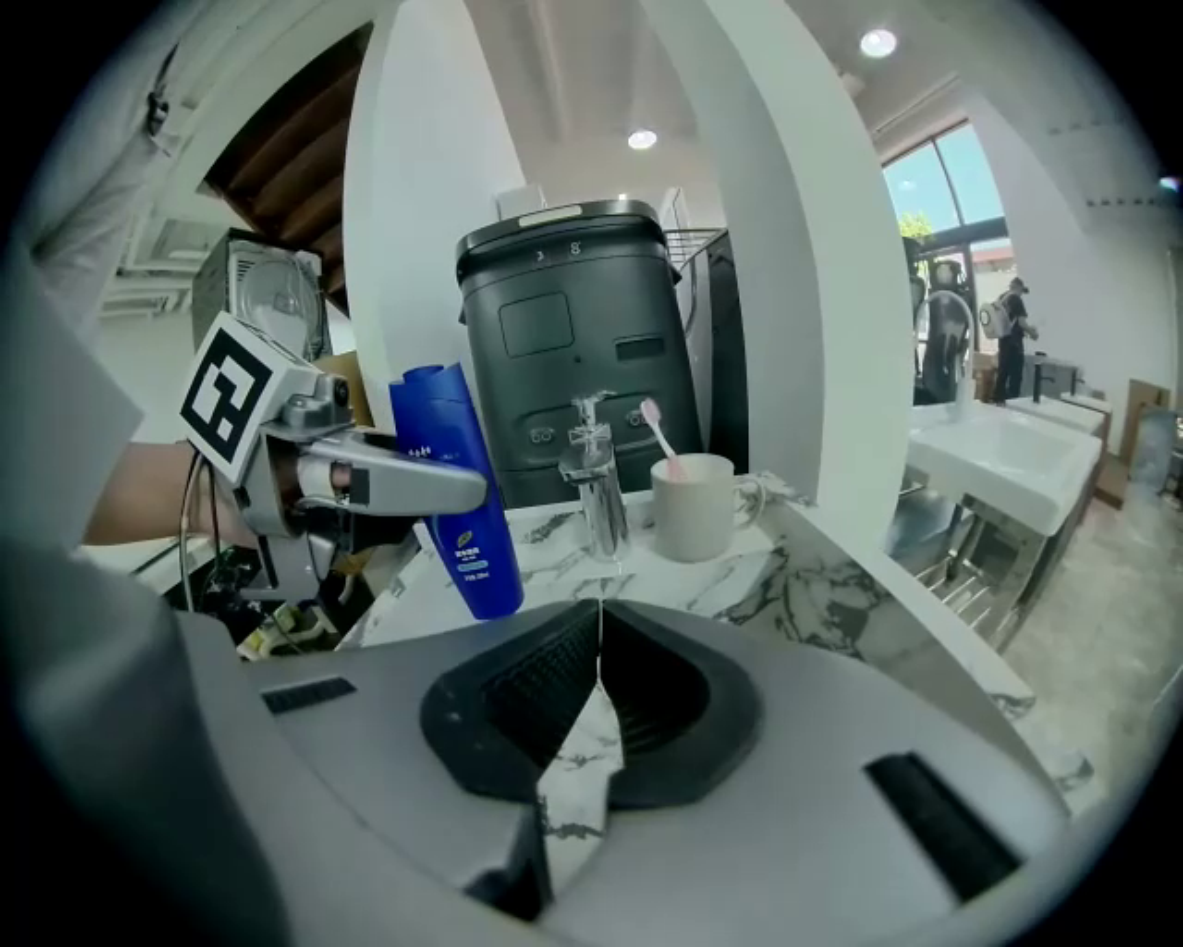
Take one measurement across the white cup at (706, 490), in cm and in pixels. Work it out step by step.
True size ≈ 11.4 cm
Edge pixels: (704, 453), (712, 558)
Size in pixels = √((712 − 704)² + (558 − 453)²) = 105 px
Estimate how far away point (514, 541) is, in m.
0.35
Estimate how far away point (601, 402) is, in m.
0.63
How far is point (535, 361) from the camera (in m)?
0.60
